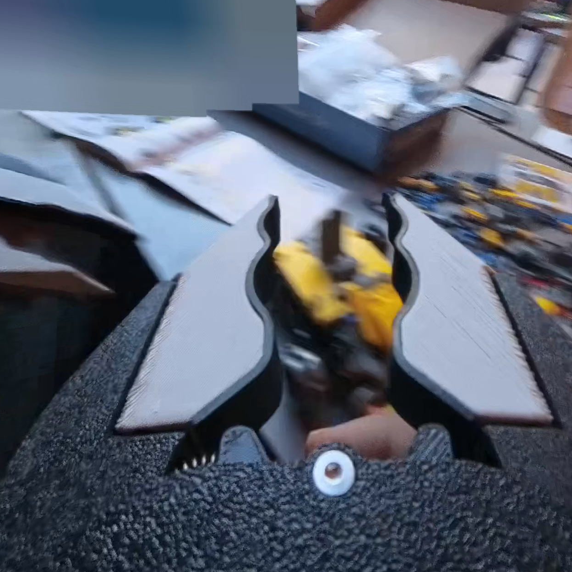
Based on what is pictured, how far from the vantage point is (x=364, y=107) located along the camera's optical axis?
46.4 cm

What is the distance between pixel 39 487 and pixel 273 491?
35 millimetres

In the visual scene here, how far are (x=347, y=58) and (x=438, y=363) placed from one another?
0.555 metres

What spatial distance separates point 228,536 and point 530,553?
3.7 cm

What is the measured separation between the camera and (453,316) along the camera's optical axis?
80 millimetres

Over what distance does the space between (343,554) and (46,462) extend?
0.047 m

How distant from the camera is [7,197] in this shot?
250 millimetres

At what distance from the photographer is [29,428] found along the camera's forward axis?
1.003 feet

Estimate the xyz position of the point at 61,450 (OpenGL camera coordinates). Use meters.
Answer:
(-0.034, -0.024, -0.068)

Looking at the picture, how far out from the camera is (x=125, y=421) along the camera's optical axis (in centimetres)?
7.0

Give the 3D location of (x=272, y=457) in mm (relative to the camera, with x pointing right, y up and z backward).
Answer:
(-4, -89, -217)

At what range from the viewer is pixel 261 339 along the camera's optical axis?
0.081m

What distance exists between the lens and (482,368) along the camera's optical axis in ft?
0.226

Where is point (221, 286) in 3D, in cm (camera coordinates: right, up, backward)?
(-1.4, 0.1, -9.5)

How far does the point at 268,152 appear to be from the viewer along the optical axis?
16.62 inches

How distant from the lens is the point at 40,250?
30.3cm

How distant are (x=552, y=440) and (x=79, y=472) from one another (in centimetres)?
7.4
